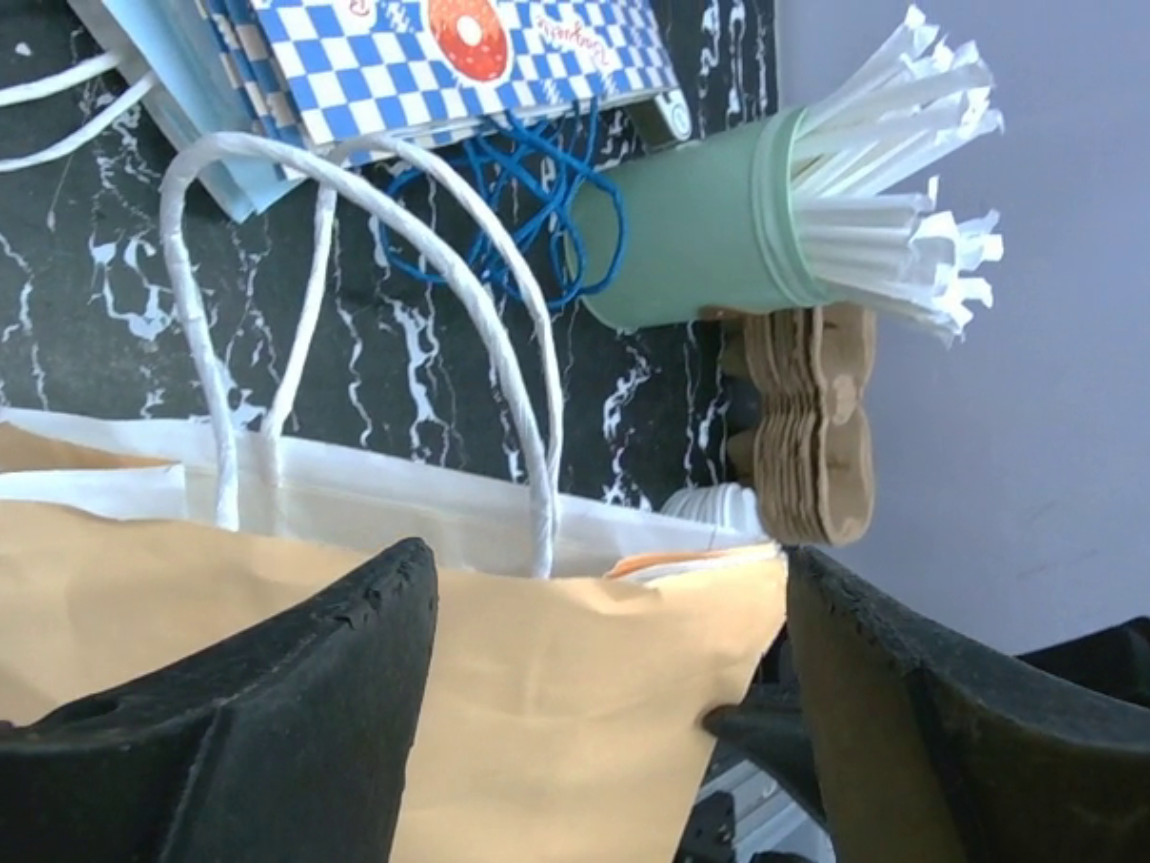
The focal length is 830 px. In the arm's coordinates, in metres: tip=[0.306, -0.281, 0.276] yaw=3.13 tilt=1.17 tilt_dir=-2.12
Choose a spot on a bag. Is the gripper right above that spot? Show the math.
Bag: pixel (88, 580)
Where the gripper would land: (335, 542)
Error right in the image ≈ -0.045 m
Error up in the image ≈ -0.009 m
Image right, in the arm's axes = (cos(yaw), sin(yaw)) = (cos(3.13), sin(3.13)) = (-1.000, 0.012)
Image up, in the arm's axes = (-sin(yaw), cos(yaw)) = (-0.012, -1.000)
Move = error right × image right + error up × image up = -0.045 × (-1.000, 0.012) + (-0.009) × (-0.012, -1.000) = (0.045, 0.008) m
Target = tip + move = (0.306, -0.281) + (0.045, 0.008) = (0.351, -0.273) m
Distance to move = √(0.045² + 0.008²) = 0.046 m
Lined up (within 0.02 m)? 0.046 ≥ 0.02, so no
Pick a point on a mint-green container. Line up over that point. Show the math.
Mint-green container: pixel (711, 239)
Where the gripper would land: (335, 542)
Error right in the image ≈ 0.260 m
Error up in the image ≈ 0.151 m
Image right, in the arm's axes = (cos(yaw), sin(yaw)) = (cos(3.13), sin(3.13)) = (-1.000, 0.012)
Image up, in the arm's axes = (-sin(yaw), cos(yaw)) = (-0.012, -1.000)
Move = error right × image right + error up × image up = 0.260 × (-1.000, 0.012) + 0.151 × (-0.012, -1.000) = (-0.262, -0.148) m
Target = tip + move = (0.306, -0.281) + (-0.262, -0.148) = (0.044, -0.429) m
Distance to move = √((-0.262)² + (-0.148)²) = 0.301 m
Lined up before moving (within 0.02 m)? 0.301 ≥ 0.02, so no
